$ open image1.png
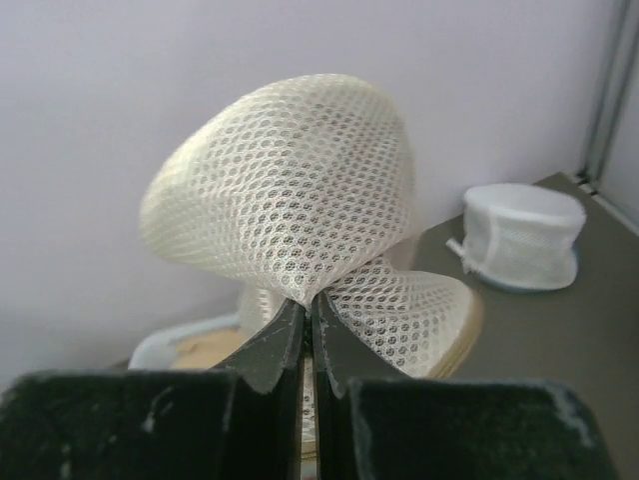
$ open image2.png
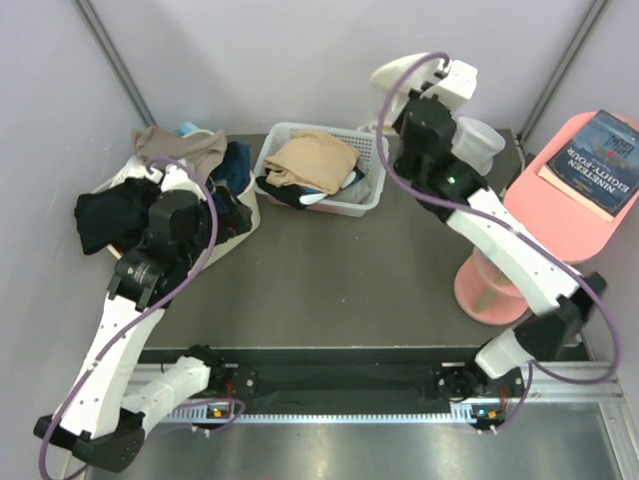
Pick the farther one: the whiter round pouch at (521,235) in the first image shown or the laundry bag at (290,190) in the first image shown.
whiter round pouch
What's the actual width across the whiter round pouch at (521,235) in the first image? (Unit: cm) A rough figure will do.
16
